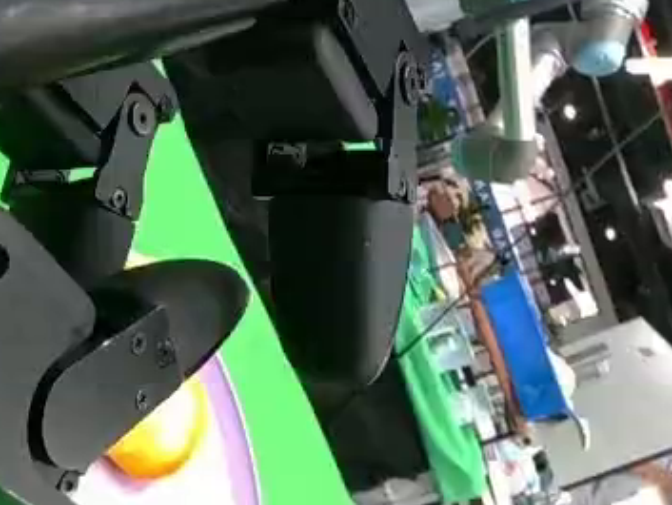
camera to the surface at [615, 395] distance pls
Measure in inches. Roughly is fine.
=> About 62in from the camera.
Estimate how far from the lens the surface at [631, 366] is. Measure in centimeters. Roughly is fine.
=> 167cm.
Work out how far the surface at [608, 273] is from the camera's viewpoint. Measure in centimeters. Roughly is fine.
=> It's 678cm away.
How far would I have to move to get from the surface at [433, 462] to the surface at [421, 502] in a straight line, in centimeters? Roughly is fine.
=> Somewhere around 8cm.
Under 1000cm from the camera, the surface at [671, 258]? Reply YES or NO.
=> YES
